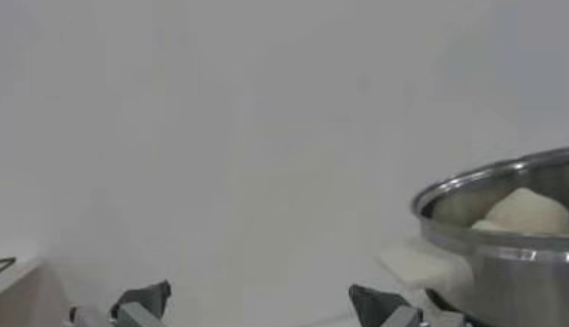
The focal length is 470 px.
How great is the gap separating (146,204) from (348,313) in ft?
1.15

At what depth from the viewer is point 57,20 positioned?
67.2 cm

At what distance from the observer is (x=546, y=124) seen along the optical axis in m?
0.72

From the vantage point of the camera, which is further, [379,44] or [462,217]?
[379,44]

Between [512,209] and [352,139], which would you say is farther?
[352,139]

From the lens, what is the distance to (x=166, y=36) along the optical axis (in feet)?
2.24

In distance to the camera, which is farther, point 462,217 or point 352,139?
point 352,139

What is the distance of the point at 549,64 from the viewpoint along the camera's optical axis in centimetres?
71.4

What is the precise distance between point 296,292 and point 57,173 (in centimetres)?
40.7

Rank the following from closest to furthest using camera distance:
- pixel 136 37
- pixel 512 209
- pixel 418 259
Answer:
1. pixel 418 259
2. pixel 512 209
3. pixel 136 37

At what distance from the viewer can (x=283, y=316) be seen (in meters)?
0.72

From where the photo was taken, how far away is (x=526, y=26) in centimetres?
70.8

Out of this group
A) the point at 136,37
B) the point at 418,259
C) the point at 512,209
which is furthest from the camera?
the point at 136,37

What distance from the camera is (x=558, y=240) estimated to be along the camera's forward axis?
277 mm

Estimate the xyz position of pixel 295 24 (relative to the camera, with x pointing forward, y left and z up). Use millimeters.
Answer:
(690, -14, 200)

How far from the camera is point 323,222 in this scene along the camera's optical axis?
0.71m

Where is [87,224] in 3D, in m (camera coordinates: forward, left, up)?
(0.696, 0.302, -0.094)

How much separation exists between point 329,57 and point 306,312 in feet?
1.26

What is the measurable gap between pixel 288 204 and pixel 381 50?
0.26 meters

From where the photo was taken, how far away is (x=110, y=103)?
68.5 centimetres

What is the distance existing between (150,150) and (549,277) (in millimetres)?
549

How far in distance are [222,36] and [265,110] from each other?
0.409ft

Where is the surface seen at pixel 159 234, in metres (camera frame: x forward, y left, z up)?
(0.703, 0.192, -0.109)
